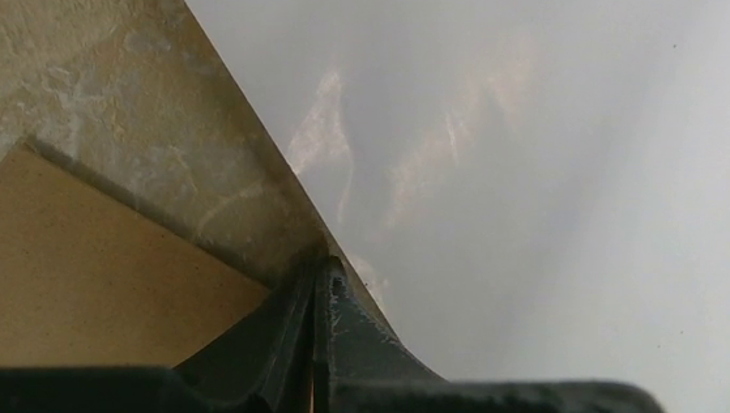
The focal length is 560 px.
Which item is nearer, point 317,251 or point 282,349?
point 282,349

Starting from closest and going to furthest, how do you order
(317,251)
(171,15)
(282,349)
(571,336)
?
(282,349)
(171,15)
(317,251)
(571,336)

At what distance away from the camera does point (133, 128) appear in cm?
12.6

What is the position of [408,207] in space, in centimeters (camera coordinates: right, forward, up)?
(1.1, 15.0, 0.0)

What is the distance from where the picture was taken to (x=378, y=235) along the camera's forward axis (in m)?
0.15

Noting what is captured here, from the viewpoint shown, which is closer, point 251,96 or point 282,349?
point 282,349

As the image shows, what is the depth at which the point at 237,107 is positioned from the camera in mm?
132

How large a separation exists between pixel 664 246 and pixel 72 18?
0.18m

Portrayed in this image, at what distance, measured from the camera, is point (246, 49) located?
0.12m

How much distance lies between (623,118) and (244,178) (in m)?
0.11

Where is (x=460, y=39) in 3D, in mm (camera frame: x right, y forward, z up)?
(24, 139, 42)

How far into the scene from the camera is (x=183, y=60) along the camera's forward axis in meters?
0.12

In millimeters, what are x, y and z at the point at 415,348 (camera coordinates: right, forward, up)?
(14, 165, -41)

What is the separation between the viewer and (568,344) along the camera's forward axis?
0.18m

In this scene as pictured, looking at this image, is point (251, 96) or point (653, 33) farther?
point (653, 33)

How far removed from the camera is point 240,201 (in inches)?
5.49

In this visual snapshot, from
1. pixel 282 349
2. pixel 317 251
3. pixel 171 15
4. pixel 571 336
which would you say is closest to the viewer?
pixel 282 349

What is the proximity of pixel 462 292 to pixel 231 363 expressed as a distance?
0.316 ft

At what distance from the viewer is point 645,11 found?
152 millimetres

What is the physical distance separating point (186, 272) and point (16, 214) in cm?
4.0

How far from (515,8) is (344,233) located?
0.07 meters

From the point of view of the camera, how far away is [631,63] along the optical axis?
0.16m

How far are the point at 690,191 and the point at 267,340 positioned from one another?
150 mm
